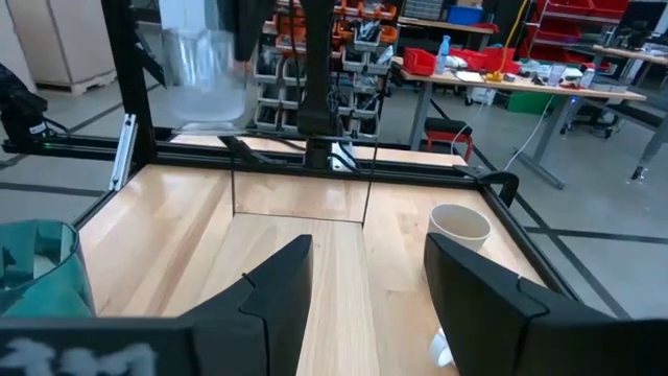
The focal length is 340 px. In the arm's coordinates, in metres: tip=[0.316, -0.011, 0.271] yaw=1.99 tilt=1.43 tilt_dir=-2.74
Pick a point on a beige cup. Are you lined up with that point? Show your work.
Beige cup: at (457, 222)
Going straight down, the gripper lands: below the image
Offset right in the image ≈ 0.179 m
Offset up in the image ≈ 0.308 m
Image right, in the arm's axes = (cos(yaw), sin(yaw)) = (cos(1.99), sin(1.99)) = (-0.407, 0.913)
Image up, in the arm's axes = (-sin(yaw), cos(yaw)) = (-0.913, -0.407)
Move = offset right · image right + offset up · image up = 0.179 · (-0.407, 0.913) + 0.308 · (-0.913, -0.407) = (-0.354, 0.038) m
Target = tip + move = (0.316, -0.011) + (-0.354, 0.038) = (-0.038, 0.027) m
Distance to move = √((-0.354)² + 0.038²) = 0.356 m
Lined up (within 0.02 m)? 0.356 ≥ 0.02, so no
